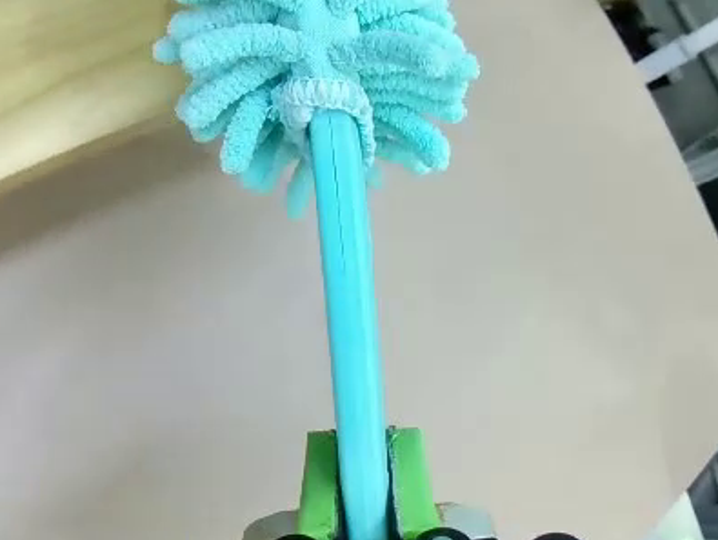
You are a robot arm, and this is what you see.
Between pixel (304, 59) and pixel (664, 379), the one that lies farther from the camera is pixel (664, 379).
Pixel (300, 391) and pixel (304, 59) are 11.2 in apart.
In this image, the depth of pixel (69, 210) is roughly 13.7 in.
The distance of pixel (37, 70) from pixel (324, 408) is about 10.3 in.
